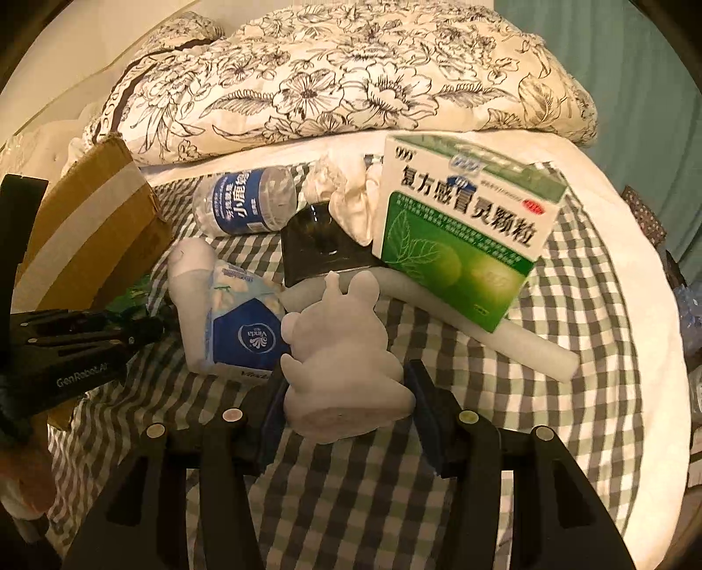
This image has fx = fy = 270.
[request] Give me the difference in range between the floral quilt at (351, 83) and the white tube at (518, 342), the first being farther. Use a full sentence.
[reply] The floral quilt at (351, 83) is farther from the camera than the white tube at (518, 342) by 15.6 centimetres.
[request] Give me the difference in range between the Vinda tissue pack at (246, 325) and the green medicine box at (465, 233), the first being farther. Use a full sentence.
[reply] The Vinda tissue pack at (246, 325) is farther from the camera than the green medicine box at (465, 233) by 3.0 centimetres.
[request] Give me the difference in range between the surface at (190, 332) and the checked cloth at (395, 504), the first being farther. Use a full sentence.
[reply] The surface at (190, 332) is farther from the camera than the checked cloth at (395, 504) by 3.5 centimetres.
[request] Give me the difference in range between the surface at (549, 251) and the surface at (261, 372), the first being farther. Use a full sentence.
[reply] The surface at (549, 251) is farther from the camera than the surface at (261, 372) by 3.5 centimetres.
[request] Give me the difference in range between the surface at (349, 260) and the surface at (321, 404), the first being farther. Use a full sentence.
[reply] The surface at (349, 260) is farther from the camera than the surface at (321, 404) by 8.8 centimetres.
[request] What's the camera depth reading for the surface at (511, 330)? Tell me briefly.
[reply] The scene depth at the surface at (511, 330) is 13.9 centimetres.
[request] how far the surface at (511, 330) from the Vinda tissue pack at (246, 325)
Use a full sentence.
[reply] A string stretched from the surface at (511, 330) to the Vinda tissue pack at (246, 325) would measure 15.4 centimetres.
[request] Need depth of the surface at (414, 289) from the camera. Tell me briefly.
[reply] The surface at (414, 289) is at a depth of 16.5 centimetres.
